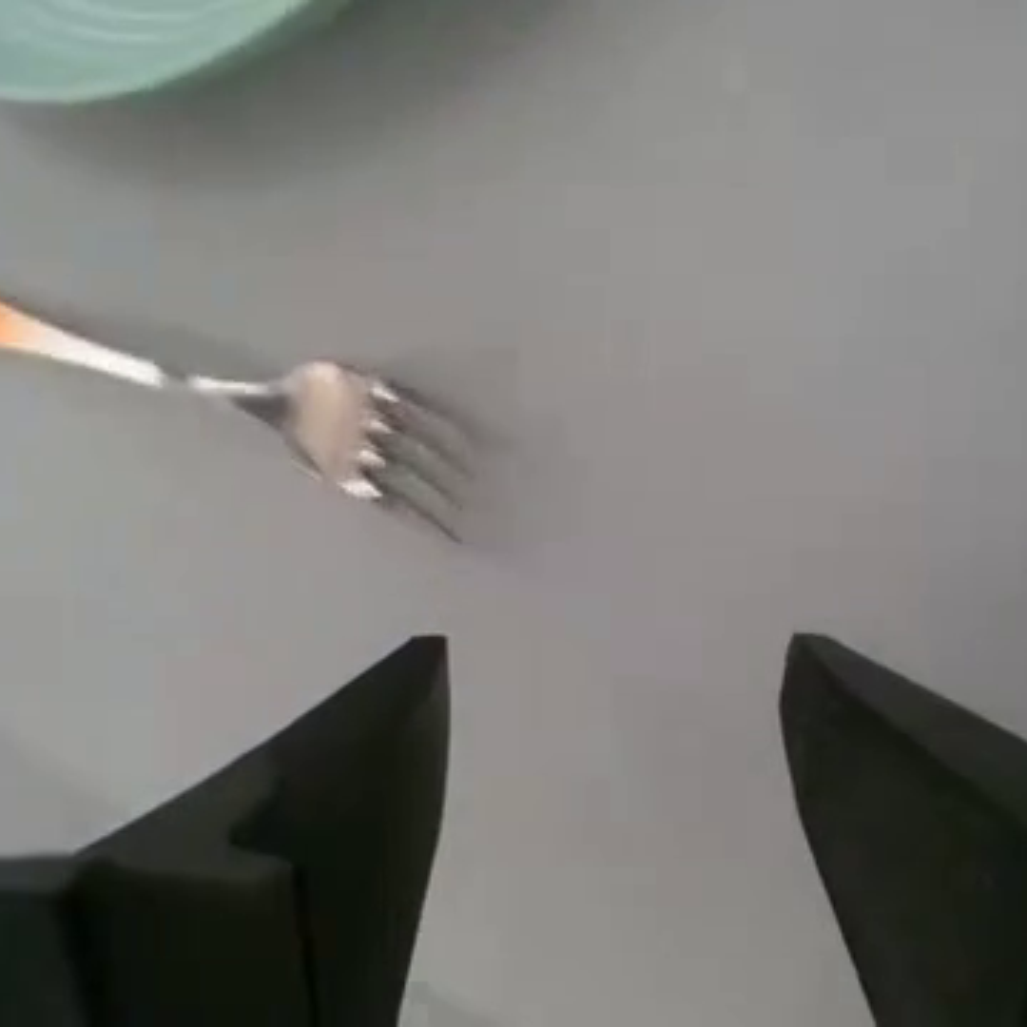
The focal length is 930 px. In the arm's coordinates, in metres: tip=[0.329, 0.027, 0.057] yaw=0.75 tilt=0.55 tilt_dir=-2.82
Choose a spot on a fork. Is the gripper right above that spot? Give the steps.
Fork: pixel (369, 440)
Spot straight below the gripper: (761, 580)
Error right in the picture ≈ -0.082 m
Error up in the picture ≈ 0.022 m
Picture right, in the arm's axes = (cos(yaw), sin(yaw)) = (cos(0.75), sin(0.75)) = (0.732, 0.682)
Picture up, in the arm's axes = (-sin(yaw), cos(yaw)) = (-0.682, 0.732)
Move = error right × picture right + error up × picture up = -0.082 × (0.732, 0.682) + 0.022 × (-0.682, 0.732) = (-0.075, -0.040) m
Target = tip + move = (0.329, 0.027) + (-0.075, -0.040) = (0.254, -0.013) m
Length of the move = √((-0.075)² + (-0.040)²) = 0.085 m
Lined up (within 0.02 m)? 0.085 ≥ 0.02, so no
